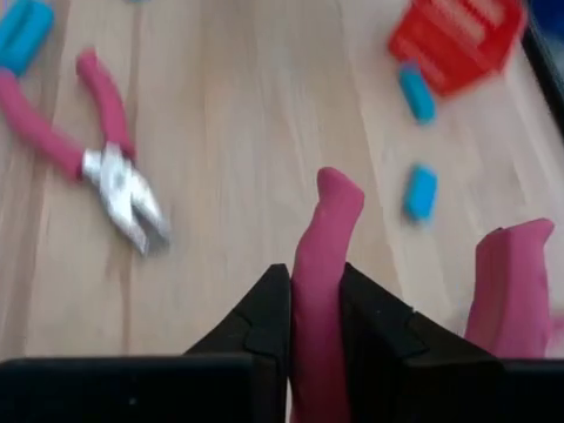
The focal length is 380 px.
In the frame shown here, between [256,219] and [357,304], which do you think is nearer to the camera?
[357,304]

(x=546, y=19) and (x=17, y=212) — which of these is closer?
(x=17, y=212)

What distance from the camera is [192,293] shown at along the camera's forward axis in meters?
0.218

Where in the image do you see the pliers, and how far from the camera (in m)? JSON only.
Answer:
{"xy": [320, 254], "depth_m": 0.096}

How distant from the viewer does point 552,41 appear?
8.303ft

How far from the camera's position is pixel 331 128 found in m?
0.314

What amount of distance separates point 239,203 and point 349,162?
10.4 centimetres

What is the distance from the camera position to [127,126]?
0.241 metres

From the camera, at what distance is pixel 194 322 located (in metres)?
0.212

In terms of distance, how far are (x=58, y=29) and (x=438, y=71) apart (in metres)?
0.327

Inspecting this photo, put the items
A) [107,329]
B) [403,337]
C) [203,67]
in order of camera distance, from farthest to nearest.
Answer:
1. [203,67]
2. [107,329]
3. [403,337]

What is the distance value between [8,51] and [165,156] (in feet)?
0.346

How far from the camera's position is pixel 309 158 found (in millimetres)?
292

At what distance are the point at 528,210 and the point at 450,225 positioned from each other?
11.3cm

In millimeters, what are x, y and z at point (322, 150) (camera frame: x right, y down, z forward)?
(32, -47, 300)

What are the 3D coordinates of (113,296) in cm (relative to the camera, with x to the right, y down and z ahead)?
(-9.0, 4.5, 20.0)

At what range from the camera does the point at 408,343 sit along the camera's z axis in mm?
63

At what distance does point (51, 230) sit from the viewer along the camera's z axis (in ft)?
0.654
